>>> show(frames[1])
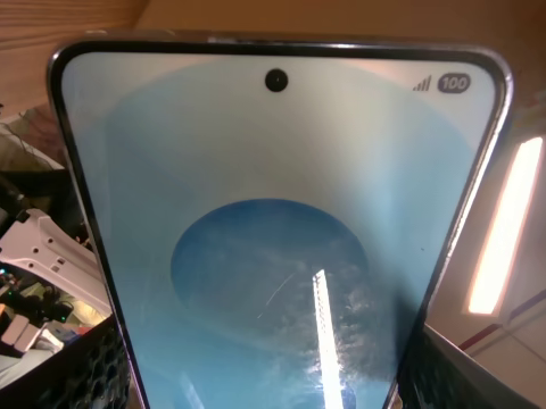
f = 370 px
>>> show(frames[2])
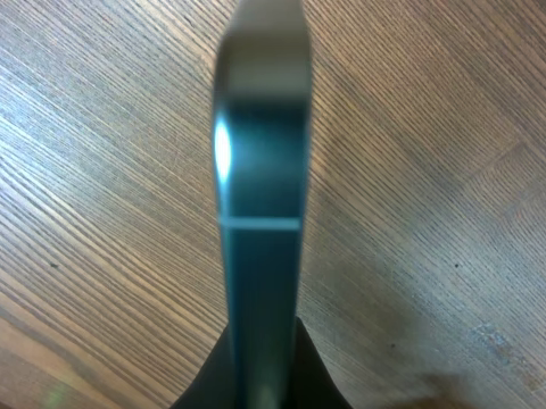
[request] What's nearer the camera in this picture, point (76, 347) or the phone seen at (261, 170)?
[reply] The phone seen at (261, 170).
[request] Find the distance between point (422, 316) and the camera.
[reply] About 0.267 m.
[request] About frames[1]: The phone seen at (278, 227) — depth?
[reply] About 0.068 m.
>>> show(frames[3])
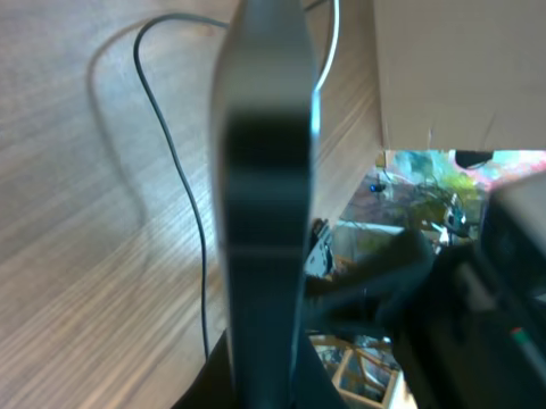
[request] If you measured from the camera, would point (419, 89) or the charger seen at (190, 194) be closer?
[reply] The charger seen at (190, 194).
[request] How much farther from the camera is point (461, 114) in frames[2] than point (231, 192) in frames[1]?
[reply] 0.145 m.
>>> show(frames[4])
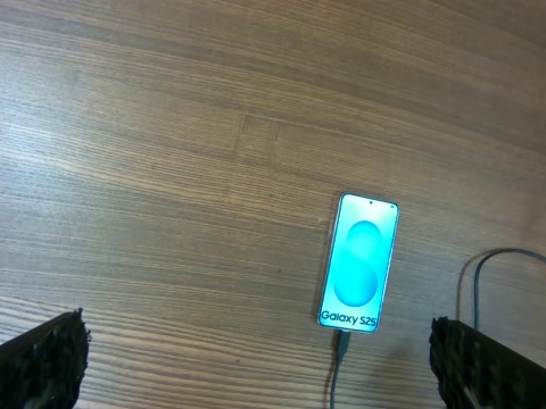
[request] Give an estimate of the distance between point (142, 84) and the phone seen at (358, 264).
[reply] About 0.291 m.
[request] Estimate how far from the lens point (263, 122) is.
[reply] About 0.388 m.
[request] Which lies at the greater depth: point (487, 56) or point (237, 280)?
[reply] Point (487, 56).
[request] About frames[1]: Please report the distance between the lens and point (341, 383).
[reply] About 0.091 m.
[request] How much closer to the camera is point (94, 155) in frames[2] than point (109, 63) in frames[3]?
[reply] 0.066 m.
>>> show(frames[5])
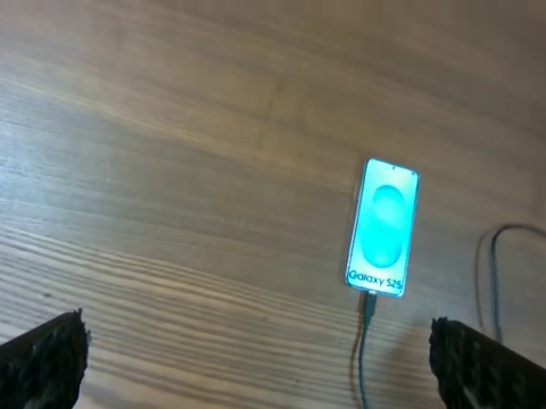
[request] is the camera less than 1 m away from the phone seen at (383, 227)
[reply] Yep.
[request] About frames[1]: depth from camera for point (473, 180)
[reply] About 0.063 m.
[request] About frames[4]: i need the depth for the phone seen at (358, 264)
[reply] About 0.402 m.
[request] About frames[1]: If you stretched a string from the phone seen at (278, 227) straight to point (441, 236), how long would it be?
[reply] About 0.030 m.
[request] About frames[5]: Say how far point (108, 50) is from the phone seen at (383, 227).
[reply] About 0.343 m.
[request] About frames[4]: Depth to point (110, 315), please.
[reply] About 0.354 m.
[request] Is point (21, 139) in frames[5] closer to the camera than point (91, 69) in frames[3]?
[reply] Nope.
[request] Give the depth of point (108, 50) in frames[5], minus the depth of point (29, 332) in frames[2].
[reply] 0.081 m.
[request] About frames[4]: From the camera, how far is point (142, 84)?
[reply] About 0.362 m.
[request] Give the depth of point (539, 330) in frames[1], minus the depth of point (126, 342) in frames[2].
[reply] 1.412 m.
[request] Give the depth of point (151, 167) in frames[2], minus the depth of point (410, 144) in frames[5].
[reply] -0.221 m.
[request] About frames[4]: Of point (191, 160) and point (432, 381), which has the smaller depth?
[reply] Point (191, 160).
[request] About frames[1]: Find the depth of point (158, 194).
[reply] About 0.065 m.
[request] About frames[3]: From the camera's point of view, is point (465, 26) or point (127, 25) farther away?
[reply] Point (465, 26).
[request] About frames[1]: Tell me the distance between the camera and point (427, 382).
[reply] About 0.077 m.
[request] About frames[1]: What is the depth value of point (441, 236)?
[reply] About 0.069 m.
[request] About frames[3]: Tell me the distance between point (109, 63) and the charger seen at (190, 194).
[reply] About 0.144 m.
